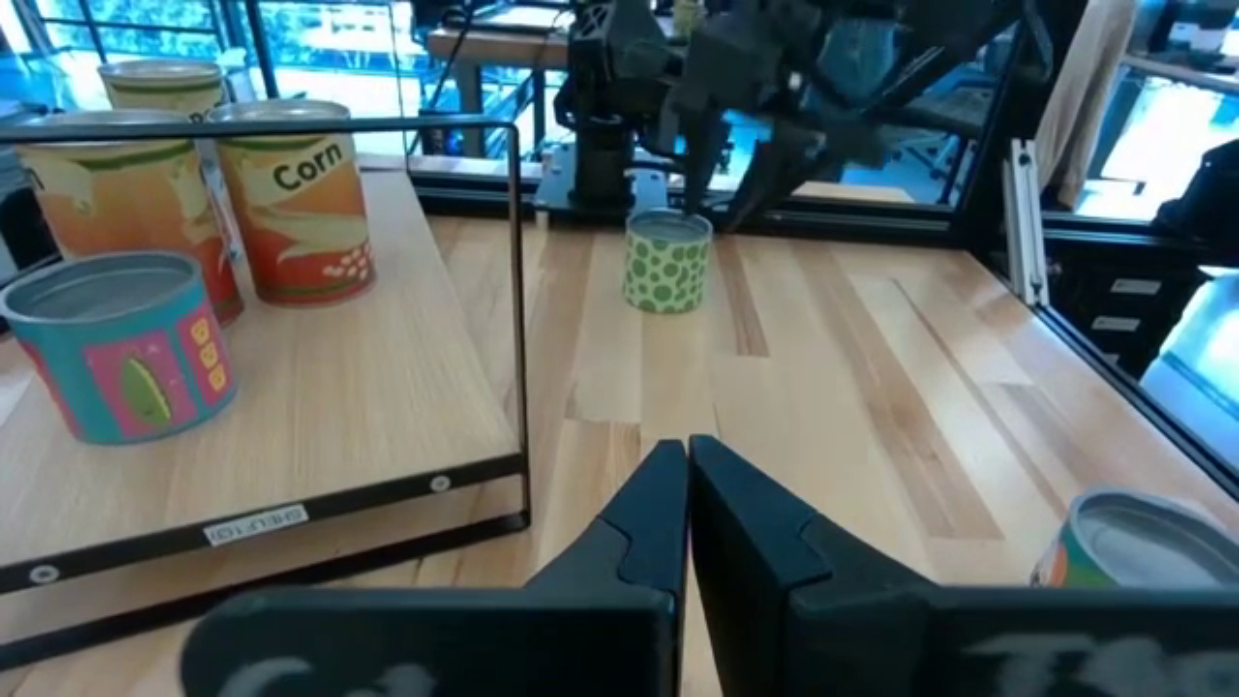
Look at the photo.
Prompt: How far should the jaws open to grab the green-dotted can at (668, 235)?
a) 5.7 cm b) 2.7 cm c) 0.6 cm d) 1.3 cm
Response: a)

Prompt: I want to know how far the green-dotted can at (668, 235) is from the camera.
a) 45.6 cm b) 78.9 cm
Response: a)

